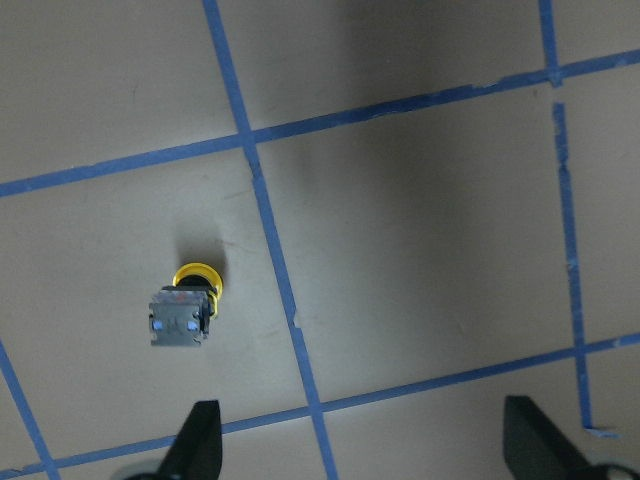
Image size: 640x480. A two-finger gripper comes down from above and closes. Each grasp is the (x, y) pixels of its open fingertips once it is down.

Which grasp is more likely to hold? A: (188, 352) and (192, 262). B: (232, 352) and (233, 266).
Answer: A

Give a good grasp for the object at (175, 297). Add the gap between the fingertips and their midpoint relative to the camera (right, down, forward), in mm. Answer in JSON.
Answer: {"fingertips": [[145, 307], [227, 307]], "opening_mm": 58, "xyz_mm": [-98, 47, 333]}

